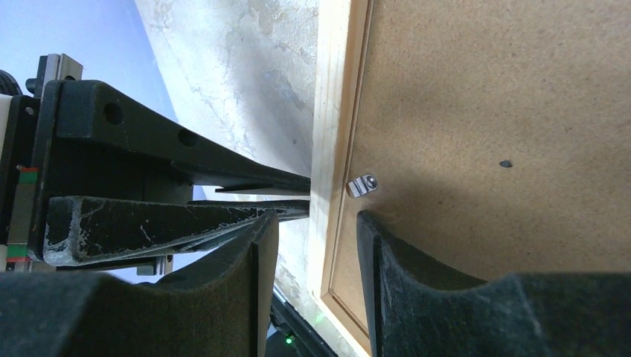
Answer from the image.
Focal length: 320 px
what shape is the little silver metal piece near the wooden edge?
It looks like a short cylinder or small block with a rounded end.
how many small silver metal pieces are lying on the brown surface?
just one
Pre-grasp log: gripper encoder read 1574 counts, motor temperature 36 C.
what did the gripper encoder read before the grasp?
The gripper encoder read 1574 counts.
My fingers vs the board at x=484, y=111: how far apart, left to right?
right 4.6cm
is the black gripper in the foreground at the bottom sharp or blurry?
The gripper parts closest to the camera at the bottom look a bit soft and blurry.
